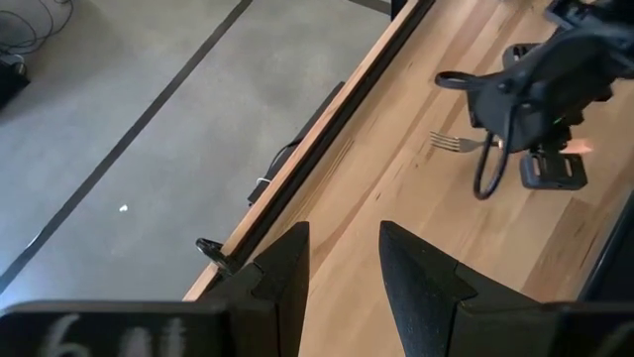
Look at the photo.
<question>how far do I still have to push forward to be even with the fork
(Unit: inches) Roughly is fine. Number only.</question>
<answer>15</answer>
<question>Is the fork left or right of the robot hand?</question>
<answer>right</answer>
